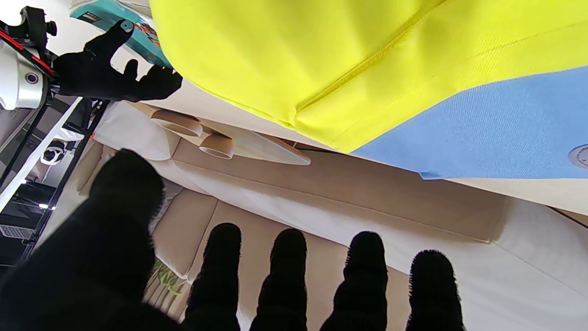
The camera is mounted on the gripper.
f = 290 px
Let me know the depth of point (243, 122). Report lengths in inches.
Roughly 25.1 inches.
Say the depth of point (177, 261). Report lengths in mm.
Maybe 719 millimeters.
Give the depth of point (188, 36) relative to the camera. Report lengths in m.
About 0.188 meters.
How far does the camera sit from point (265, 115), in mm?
272 millimeters, roughly.
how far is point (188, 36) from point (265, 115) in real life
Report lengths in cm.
My estimate is 10.1 centimeters.
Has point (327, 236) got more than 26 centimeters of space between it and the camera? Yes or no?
Yes.
